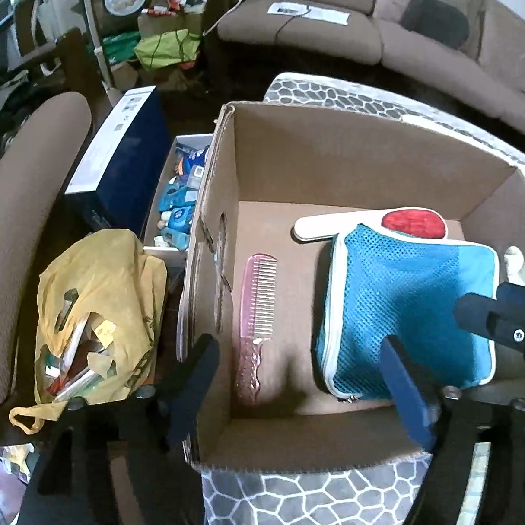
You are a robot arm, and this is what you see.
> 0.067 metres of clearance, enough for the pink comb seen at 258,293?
Yes
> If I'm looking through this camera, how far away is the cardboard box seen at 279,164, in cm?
Approx. 25.7 centimetres
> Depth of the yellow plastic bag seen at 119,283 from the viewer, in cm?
Approx. 37.7 centimetres
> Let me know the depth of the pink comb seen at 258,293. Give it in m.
Approx. 0.273 metres
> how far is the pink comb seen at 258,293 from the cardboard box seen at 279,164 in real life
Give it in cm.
Approx. 13.4 centimetres
